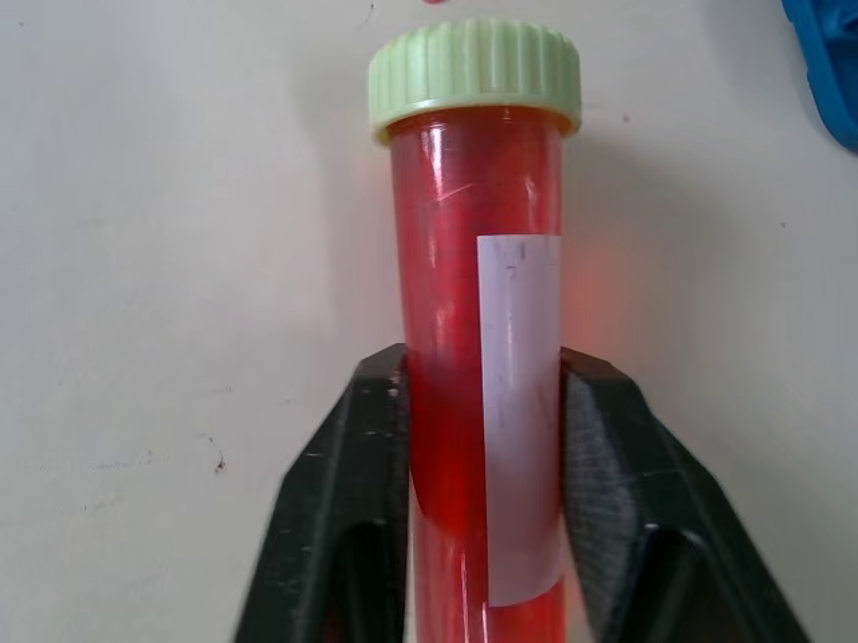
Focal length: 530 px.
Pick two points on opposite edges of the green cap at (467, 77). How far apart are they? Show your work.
True span ≈ 3.3 cm
Opposite edges: (369, 83), (579, 72)
Apparent span = √((579 − 369)² + (83 − 72)²) = 210 px
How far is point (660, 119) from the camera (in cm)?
11.0
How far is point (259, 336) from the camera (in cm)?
9.9
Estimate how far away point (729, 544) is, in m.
0.06
